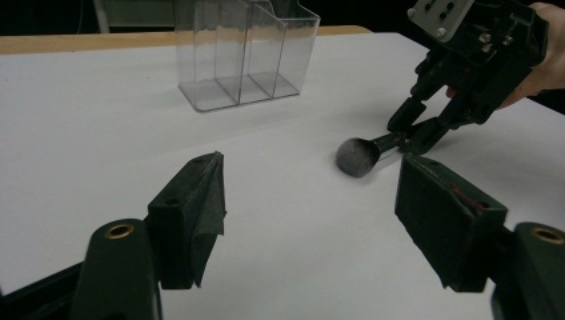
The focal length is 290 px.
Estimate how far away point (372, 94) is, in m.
0.381
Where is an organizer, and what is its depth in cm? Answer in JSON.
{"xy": [245, 38], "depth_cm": 24.8}
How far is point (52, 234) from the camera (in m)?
0.160
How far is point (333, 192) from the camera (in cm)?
23.1
